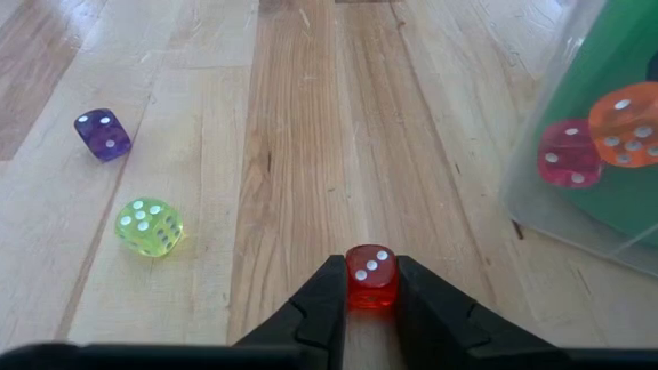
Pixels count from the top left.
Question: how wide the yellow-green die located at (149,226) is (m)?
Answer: approx. 0.02 meters

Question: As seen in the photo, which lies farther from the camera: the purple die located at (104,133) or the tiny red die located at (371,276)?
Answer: the purple die

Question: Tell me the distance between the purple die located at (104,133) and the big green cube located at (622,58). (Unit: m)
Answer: approx. 0.16 meters

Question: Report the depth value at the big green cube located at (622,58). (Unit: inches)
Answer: approx. 3 inches

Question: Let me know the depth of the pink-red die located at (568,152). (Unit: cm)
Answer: approx. 9 centimeters

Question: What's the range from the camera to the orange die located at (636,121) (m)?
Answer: approx. 0.08 meters

